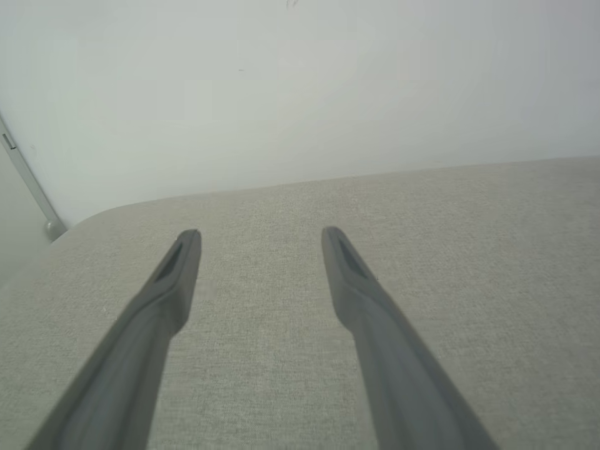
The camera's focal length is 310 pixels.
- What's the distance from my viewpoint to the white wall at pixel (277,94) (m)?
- 0.58 m, roughly.
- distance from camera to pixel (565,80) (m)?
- Depth: 0.55 m.
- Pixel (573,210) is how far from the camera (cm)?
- 33 cm, roughly.
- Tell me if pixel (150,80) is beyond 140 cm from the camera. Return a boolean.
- false
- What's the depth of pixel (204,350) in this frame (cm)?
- Roughly 23 cm from the viewpoint.
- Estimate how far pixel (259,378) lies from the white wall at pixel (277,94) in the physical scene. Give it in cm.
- Best guess: 51 cm.
